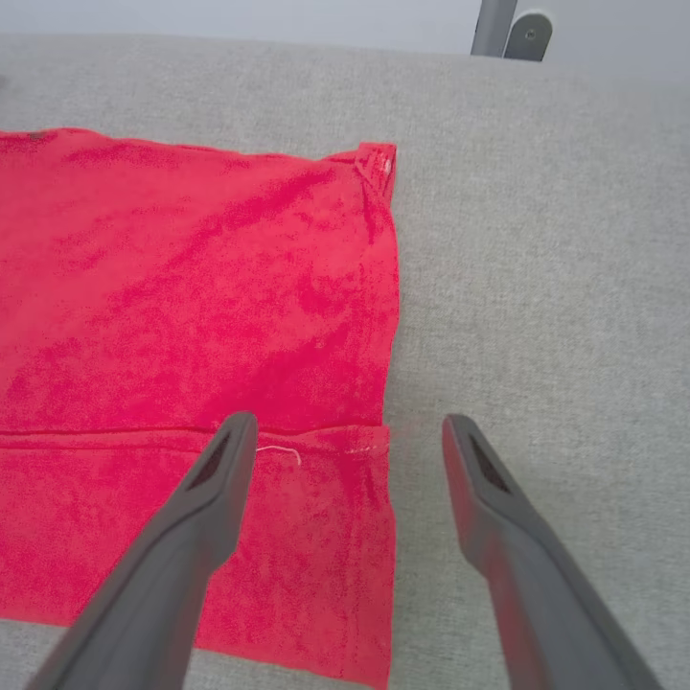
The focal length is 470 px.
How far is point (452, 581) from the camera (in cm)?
19.0
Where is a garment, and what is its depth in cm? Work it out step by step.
Pixel: (26, 295)
Opposite edges: (27, 619), (103, 136)
Size in the image = √((103 − 27)² + (619 − 136)²) = 489 px
Actual size ≈ 24.1 cm
Distance from the camera = focal length × actual size / size in the image = 470 × 24.1 / 489 = 23.2 cm
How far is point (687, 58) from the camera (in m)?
0.555
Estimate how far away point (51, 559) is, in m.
0.187
